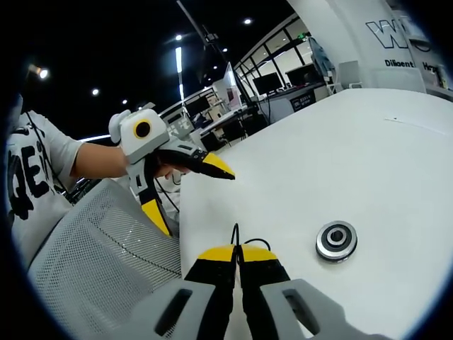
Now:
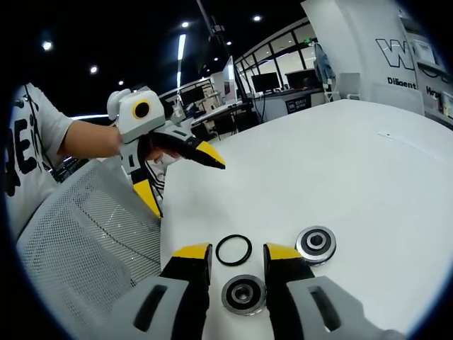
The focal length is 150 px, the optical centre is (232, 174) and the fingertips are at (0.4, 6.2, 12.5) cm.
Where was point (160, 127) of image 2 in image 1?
[164, 143]
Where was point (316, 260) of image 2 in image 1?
[338, 257]
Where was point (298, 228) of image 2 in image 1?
[317, 225]
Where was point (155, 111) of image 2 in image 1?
[156, 129]
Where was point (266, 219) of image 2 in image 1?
[283, 220]
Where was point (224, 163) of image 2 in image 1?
[233, 173]
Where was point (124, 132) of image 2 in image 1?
[128, 153]
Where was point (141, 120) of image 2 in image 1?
[144, 140]
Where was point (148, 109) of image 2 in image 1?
[150, 128]
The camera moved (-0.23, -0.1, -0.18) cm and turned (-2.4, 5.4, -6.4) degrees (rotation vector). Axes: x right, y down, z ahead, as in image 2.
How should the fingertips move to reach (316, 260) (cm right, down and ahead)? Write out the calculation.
Match in image 1: (338, 257)
Lens distortion: too large to triangulate
Depth: about 10.6 cm
Right of the camera: about 7.7 cm
Down from the camera: about 8.0 cm
Offset = (right, down, depth) - fingertips = (7.7, 8.0, 10.6) - (0.4, 6.2, 12.5) = (7.3, 1.8, -1.9) cm
If I closed now, would that point be between the fingertips? no
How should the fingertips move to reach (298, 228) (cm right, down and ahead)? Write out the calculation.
Match in image 1: (317, 225)
Lens distortion: too large to triangulate
Depth: about 16.1 cm
Right of the camera: about 7.9 cm
Down from the camera: about 6.5 cm
Offset = (right, down, depth) - fingertips = (7.9, 6.5, 16.1) - (0.4, 6.2, 12.5) = (7.5, 0.3, 3.6) cm
If I closed now, would that point be between the fingertips? no
